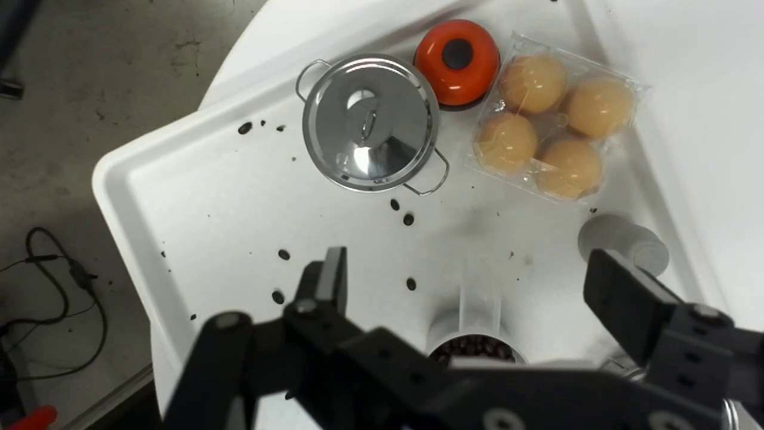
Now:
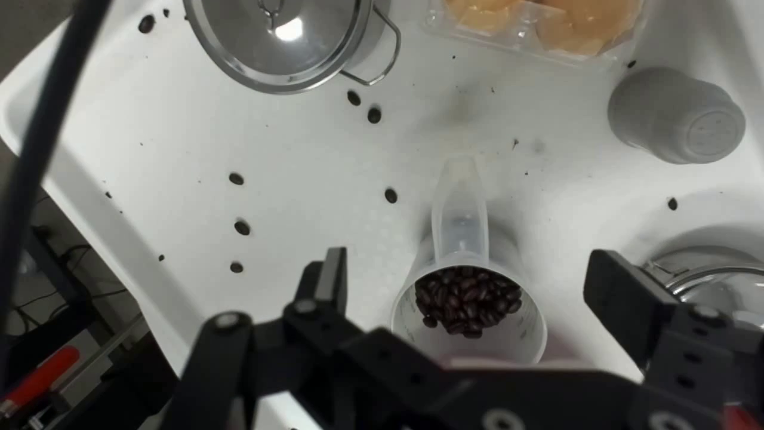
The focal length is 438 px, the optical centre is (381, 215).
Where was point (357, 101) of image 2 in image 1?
[396, 207]
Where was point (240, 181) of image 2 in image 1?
[286, 257]
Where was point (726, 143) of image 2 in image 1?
[657, 266]
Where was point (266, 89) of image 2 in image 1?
[348, 187]
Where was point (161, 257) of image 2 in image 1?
[193, 316]
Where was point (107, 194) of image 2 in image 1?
[162, 254]
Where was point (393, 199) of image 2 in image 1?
[412, 287]
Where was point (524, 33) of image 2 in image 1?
[527, 178]
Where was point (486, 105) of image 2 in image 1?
[492, 223]
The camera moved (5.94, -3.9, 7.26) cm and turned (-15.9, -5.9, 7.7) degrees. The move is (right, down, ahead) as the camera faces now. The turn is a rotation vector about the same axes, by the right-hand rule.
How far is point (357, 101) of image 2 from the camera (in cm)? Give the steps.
Match in image 1: (396, 207)
Lens distortion: small
Corrected for the turn = (396, 207) rotated by (15.9, 5.9, -7.7) degrees = (434, 76)
Parallax in x = 434 - 357 = 77 px
Pixels from centre = 434 - 381 = 53 px
Depth = (focal length * move right - pixels from centre * move ahead) / parallax = (438 * 5.94 - 53 * 7.26) / 77 = (2601.72 - 384.78) / 77 = 2216.94 / 77 = 28.8 cm
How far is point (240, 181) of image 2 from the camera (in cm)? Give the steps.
Match in image 1: (286, 257)
Lens distortion: small
Corrected for the turn = (286, 257) rotated by (15.9, 5.9, -7.7) degrees = (330, 144)
Parallax in x = 330 - 240 = 90 px
Pixels from centre = 330 - 381 = -51 px
Depth = (focal length * move right - pixels from centre * move ahead) / parallax = (438 * 5.94 - (-51) * 7.26) / 90 = (2601.72 - (-370.26)) / 90 = 2971.98 / 90 = 33.0 cm
